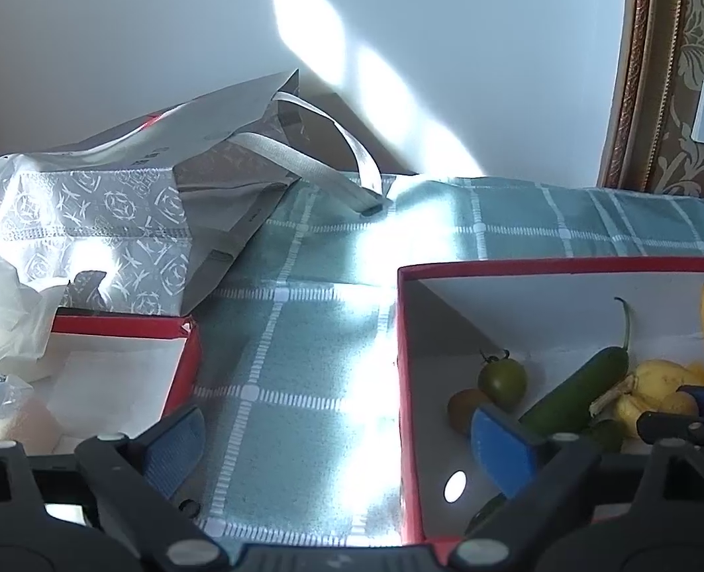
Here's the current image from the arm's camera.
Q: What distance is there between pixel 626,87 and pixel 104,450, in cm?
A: approx. 62.3cm
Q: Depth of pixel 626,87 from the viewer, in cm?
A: approx. 49.6cm
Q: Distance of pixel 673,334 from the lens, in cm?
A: approx. 35.2cm
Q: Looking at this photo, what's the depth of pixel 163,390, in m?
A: approx. 0.349m
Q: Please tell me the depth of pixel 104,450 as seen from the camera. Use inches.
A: approx. 3.5in
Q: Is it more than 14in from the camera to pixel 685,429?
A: no
